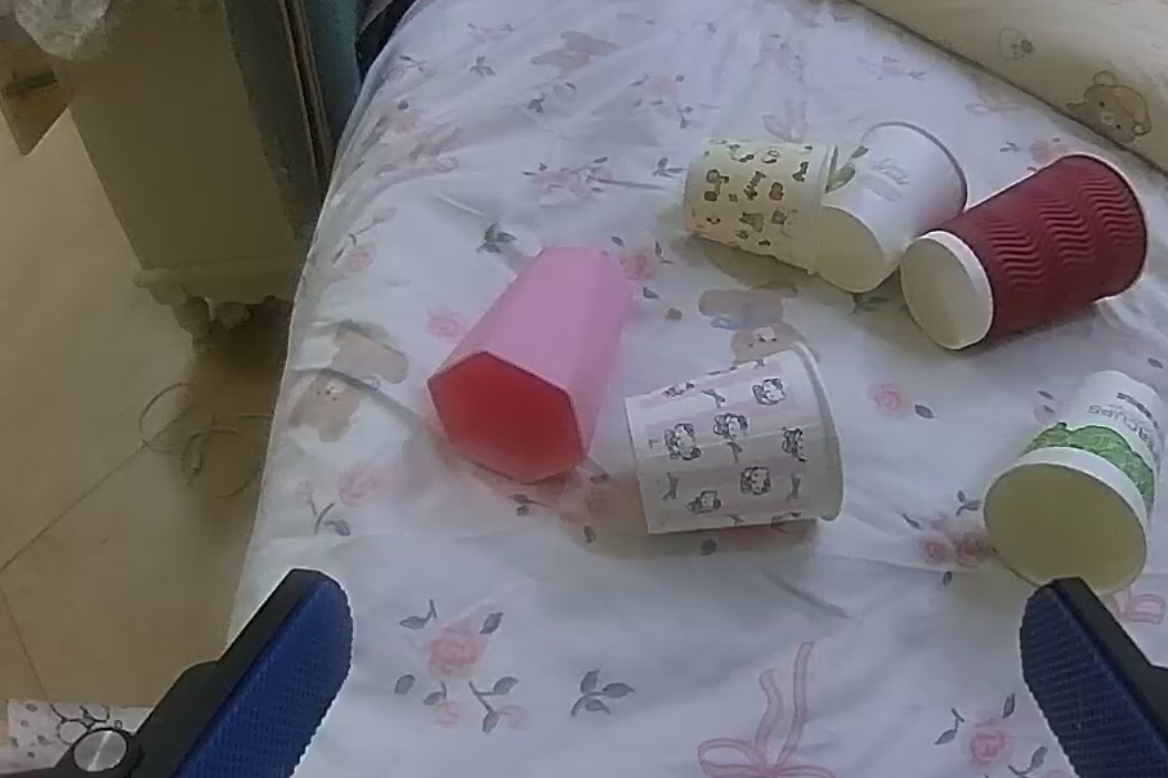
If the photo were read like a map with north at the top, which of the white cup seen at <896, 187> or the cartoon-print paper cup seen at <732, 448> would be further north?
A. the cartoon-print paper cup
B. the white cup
B

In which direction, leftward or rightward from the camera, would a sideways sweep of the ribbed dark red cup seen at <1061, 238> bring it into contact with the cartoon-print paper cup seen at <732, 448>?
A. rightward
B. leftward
B

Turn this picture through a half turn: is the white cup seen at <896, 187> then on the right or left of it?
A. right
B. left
B

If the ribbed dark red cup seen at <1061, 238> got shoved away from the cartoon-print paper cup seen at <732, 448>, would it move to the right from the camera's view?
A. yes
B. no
A

